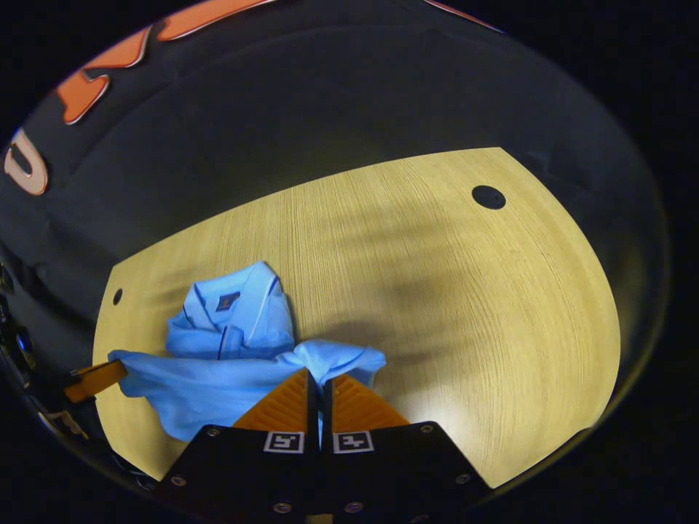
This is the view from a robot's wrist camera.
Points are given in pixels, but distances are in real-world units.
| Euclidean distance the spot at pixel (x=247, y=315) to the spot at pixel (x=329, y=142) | 30.5 centimetres |
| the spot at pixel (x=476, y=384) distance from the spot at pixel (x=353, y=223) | 27.3 centimetres |
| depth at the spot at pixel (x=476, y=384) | 17.5 centimetres |
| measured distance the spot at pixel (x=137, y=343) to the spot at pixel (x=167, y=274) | 17.3 centimetres |
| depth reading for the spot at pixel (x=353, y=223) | 32.4 centimetres |
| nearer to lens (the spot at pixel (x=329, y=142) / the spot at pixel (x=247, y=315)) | the spot at pixel (x=247, y=315) |
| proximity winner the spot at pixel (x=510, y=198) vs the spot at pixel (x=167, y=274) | the spot at pixel (x=510, y=198) |
